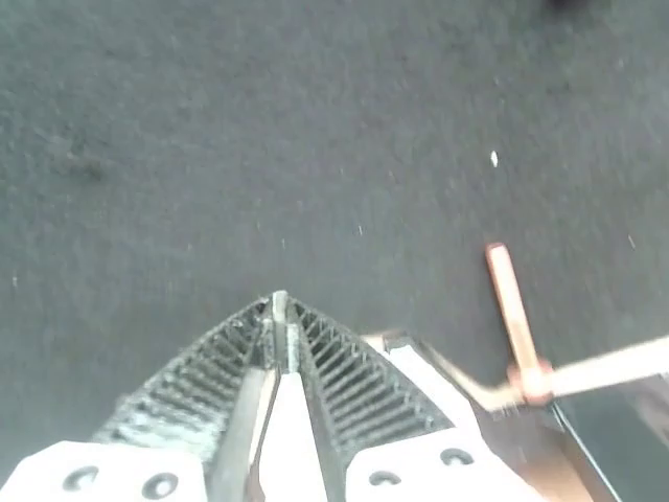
Question: The copper bolt at 512,315 closer than 13 cm to the lens? True or false?
Answer: False

Question: Measure the straight-line distance from the copper bolt at 512,315 to pixel 185,97.
Answer: 17.3 cm

Question: From the camera, how far is pixel 171,410?
Answer: 8.9 cm

Question: camera to pixel 419,170 distance pls
Answer: 20.2 cm

Question: Give an estimate of the distance between pixel 227,83 and pixel 419,170.
Answer: 8.7 cm

